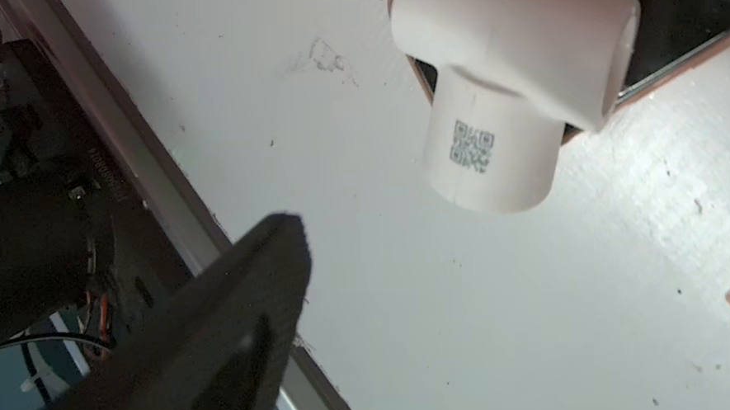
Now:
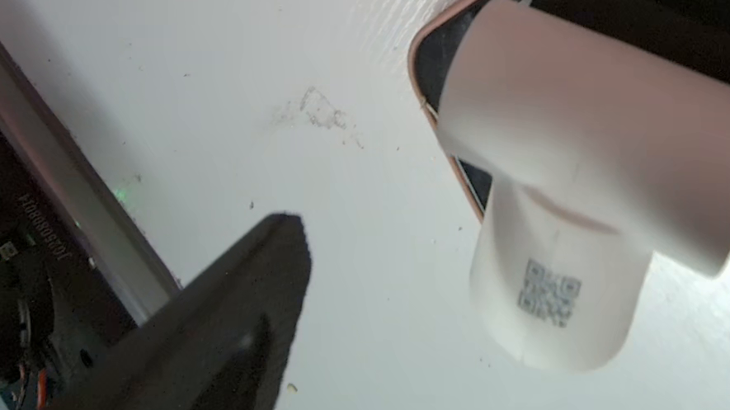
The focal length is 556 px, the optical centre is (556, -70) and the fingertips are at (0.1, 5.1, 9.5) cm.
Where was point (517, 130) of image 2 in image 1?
[444, 21]
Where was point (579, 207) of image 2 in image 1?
[491, 77]
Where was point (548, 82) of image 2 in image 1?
out of view
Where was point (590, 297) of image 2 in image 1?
[502, 148]
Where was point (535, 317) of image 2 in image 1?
[462, 166]
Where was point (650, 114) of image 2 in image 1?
[542, 4]
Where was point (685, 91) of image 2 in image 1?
out of view
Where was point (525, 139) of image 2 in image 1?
[450, 27]
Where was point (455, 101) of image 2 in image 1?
[400, 3]
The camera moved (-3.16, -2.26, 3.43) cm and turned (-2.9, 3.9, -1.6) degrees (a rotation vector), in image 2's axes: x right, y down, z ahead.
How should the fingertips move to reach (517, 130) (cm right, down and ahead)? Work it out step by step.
In image 1: (444, 21)
Lens distortion: small
With the camera's turn undone = (444, 21) rotated by (2.9, -3.9, 1.6) degrees = (403, -10)
Parallax in y = -10 - 130 = -140 px
Pixels from centre = -10 - (-70) = 60 px
Depth = (focal length * move down - pixels from centre * move ahead) / parallax = (556 * (-2.26) - 60 * 3.43) / (-140) = (-1256.56 - 205.8) / (-140) = -1462.36 / (-140) = 10.4 cm
Right of the camera ≈ -0.7 cm
Down from the camera ≈ 3.5 cm
From the fingertips = (right, down, depth) - fingertips = (-0.7, 3.5, 10.4) - (0.1, 5.1, 9.5) = (-0.8, -1.6, 0.9) cm
If I closed now, would that point be between the fingertips? no
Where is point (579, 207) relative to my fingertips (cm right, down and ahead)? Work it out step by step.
In image 1: (491, 77)
Lens distortion: small
With the camera's turn undone = (491, 77) rotated by (2.9, -3.9, 1.6) degrees = (450, 46)
Parallax in y = 46 - 207 = -161 px
Pixels from centre = 46 - (-70) = 116 px
Depth = (focal length * move down - pixels from centre * move ahead) / parallax = (556 * (-2.26) - 116 * 3.43) / (-161) = (-1256.56 - 397.88) / (-161) = -1654.44 / (-161) = 10.3 cm
Right of the camera ≈ 0.4 cm
Down from the camera ≈ 4.8 cm
From the fingertips = (right, down, depth) - fingertips = (0.4, 4.8, 10.3) - (0.1, 5.1, 9.5) = (0.3, -0.3, 0.8) cm
If I closed now, would that point be between the fingertips? maybe
